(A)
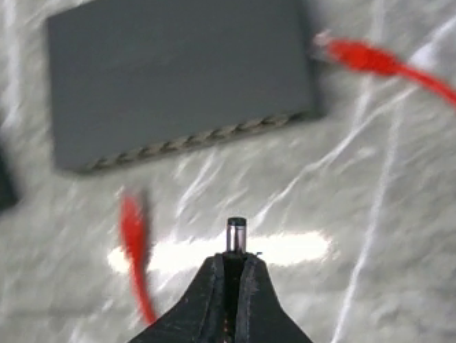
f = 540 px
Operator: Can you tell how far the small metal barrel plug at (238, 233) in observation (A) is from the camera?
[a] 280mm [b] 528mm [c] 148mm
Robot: [c]
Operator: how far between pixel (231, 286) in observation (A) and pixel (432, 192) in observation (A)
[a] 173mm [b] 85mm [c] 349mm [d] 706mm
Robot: [a]
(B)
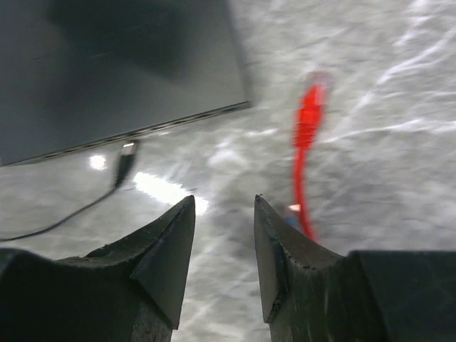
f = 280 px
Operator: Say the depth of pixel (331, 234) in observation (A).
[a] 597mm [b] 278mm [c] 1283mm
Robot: [b]
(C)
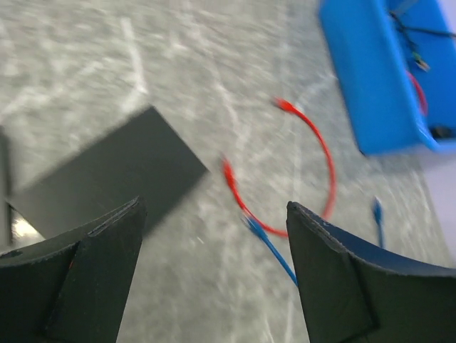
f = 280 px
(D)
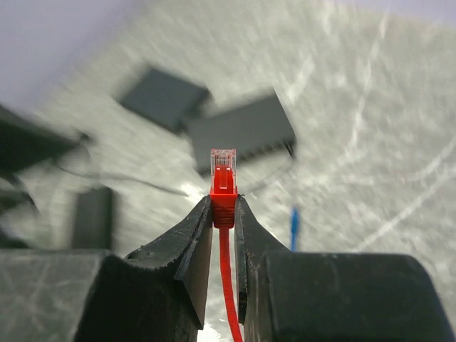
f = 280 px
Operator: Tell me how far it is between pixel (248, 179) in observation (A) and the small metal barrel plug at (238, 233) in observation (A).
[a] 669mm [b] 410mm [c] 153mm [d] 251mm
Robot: [c]
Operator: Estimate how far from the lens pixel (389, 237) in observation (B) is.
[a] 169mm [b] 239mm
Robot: [a]
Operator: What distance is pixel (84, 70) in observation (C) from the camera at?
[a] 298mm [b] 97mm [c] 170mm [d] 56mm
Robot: [a]
